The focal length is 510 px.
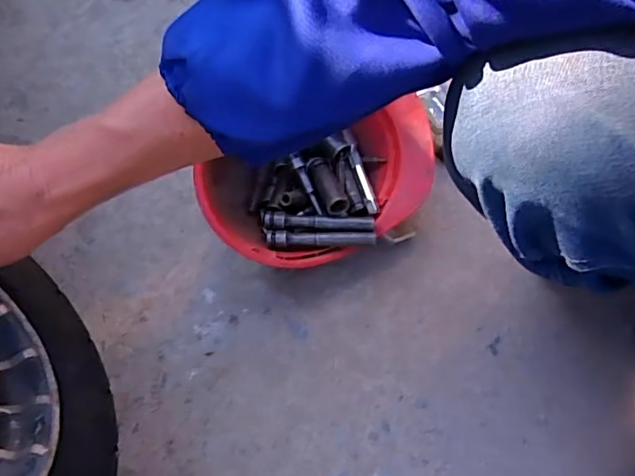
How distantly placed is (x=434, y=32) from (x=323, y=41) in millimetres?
58

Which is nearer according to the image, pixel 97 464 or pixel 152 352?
pixel 97 464

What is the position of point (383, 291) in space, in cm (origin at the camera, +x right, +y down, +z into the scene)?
(8.3, 6.7, 64.7)

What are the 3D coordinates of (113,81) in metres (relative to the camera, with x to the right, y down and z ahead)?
(-0.317, -0.243, 0.797)

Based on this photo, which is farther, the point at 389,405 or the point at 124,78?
the point at 124,78

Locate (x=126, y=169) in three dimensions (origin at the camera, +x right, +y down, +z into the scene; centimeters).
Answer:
(-11.3, -4.0, 30.4)

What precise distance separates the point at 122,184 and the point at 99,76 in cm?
59.0

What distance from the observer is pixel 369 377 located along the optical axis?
0.603 meters

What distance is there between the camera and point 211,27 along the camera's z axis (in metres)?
0.285

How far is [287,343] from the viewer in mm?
625

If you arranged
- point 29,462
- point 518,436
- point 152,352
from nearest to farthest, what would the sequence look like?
point 29,462, point 518,436, point 152,352

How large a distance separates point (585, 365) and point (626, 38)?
1.492 ft

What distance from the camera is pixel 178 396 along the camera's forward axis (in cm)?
61.2

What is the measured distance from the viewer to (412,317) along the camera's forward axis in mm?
633

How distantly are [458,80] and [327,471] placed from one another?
447 millimetres

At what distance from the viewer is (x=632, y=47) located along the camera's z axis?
23.9 centimetres

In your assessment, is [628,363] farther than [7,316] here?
Yes

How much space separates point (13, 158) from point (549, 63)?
303mm

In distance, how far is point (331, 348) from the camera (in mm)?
622

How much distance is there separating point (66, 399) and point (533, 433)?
1.567ft

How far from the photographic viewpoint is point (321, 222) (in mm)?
606

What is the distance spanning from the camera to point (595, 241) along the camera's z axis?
0.285 meters

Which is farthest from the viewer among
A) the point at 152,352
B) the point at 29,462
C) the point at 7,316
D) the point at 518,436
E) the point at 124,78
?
the point at 124,78
